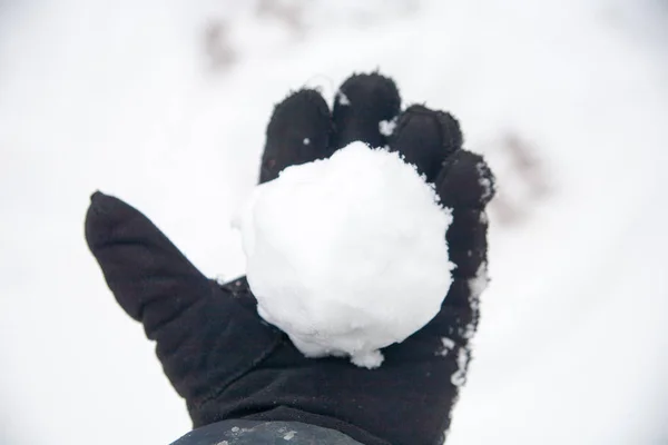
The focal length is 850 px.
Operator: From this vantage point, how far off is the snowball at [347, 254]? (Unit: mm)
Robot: The distance from the camera to the snowball at [347, 254] is 316 mm.
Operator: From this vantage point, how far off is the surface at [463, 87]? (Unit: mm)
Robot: The distance from the camera to the surface at [463, 87] is 411 mm.
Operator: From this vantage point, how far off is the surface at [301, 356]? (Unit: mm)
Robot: The distance from the camera to the surface at [301, 356] is 349 mm.
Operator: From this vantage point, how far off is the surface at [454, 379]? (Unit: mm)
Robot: The distance from the camera to the surface at [454, 379] is 360 mm.
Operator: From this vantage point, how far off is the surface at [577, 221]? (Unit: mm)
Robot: The distance from the camera to the surface at [577, 221] is 400 mm.
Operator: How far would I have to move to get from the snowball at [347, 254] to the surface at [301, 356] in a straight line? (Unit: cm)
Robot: Taking depth into account, the snowball at [347, 254] and the surface at [301, 356] are 5.7 cm apart.
